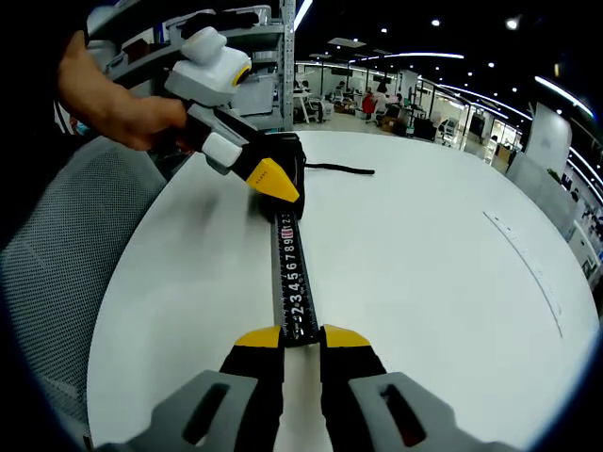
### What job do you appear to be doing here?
Pulling out a tape measure

### Is it the case that point (x=321, y=92) is closer to the camera than point (x=435, y=127)? (yes/no)
No

### what is distance between point (x=435, y=127) and point (x=321, y=92)
Tell me briefly.
The estimated distance from point (x=321, y=92) to point (x=435, y=127) is 3264mm.

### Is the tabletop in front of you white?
Yes, the tabletop is white.

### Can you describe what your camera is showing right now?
A black tape with white numbers is stretched across a white table between my gripper and another hand-held gripper, with an office in the background.

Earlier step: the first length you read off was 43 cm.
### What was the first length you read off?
The first length I read off was 43 cm.

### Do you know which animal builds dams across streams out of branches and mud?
The beaver

### Check whether the distance from the camera to the case at (x=287, y=155) exceeds 100mm. (yes/no)
Yes

### Give me the range from the camera to the blade at (x=293, y=283). Answer in a sentence.
The distance from the camera to the blade at (x=293, y=283) comes out to 137mm.

